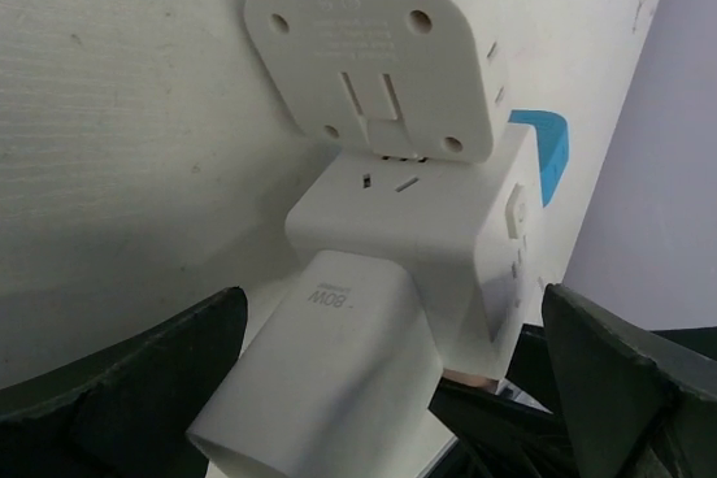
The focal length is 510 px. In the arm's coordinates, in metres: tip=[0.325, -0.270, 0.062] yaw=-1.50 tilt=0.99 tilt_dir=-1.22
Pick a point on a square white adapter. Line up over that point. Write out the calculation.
Square white adapter: at (376, 48)
Where the gripper would land: (269, 228)
Error right in the picture ≈ 0.006 m
Error up in the picture ≈ 0.068 m
Picture right, in the arm's axes = (cos(yaw), sin(yaw)) = (cos(-1.50), sin(-1.50)) = (0.071, -0.997)
Picture up, in the arm's axes = (-sin(yaw), cos(yaw)) = (0.997, 0.071)
Move = error right × picture right + error up × picture up = 0.006 × (0.071, -0.997) + 0.068 × (0.997, 0.071) = (0.068, -0.001) m
Target = tip + move = (0.325, -0.270) + (0.068, -0.001) = (0.393, -0.271) m
Length of the move = √(0.068² + (-0.001)²) = 0.068 m
Lined up before moving (within 0.02 m)? 0.068 ≥ 0.02, so no
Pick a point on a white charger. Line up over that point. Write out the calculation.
White charger: at (324, 379)
Where the gripper would land: (269, 228)
Error right in the picture ≈ -0.041 m (measured in the arm's xy plane; from this camera angle, the point appears right of the landing spot)
Error up in the picture ≈ 0.014 m (measured in the arm's xy plane; from this camera angle, the point appears below the landing spot)
Picture right, in the arm's axes = (cos(yaw), sin(yaw)) = (cos(-1.50), sin(-1.50)) = (0.071, -0.997)
Picture up, in the arm's axes = (-sin(yaw), cos(yaw)) = (0.997, 0.071)
Move = error right × picture right + error up × picture up = -0.041 × (0.071, -0.997) + 0.014 × (0.997, 0.071) = (0.011, 0.042) m
Target = tip + move = (0.325, -0.270) + (0.011, 0.042) = (0.336, -0.228) m
Length of the move = √(0.011² + 0.042²) = 0.043 m
Lined up before moving (within 0.02 m)? 0.043 ≥ 0.02, so no
